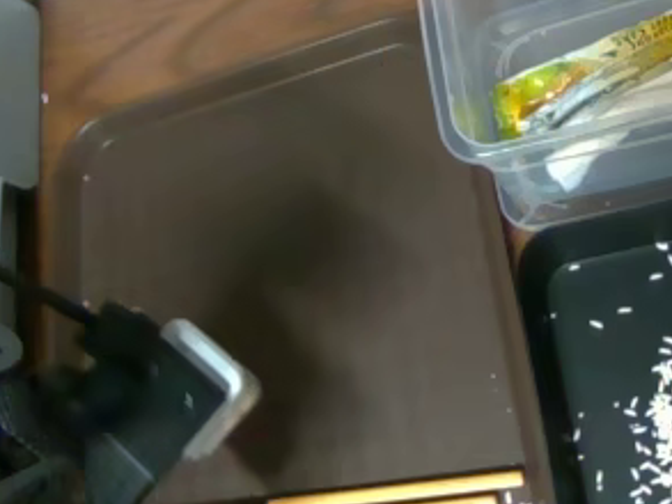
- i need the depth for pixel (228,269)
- 479mm
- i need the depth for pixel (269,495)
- 426mm
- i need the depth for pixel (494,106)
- 407mm
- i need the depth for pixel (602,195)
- 391mm
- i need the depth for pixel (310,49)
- 496mm
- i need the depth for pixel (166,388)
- 296mm
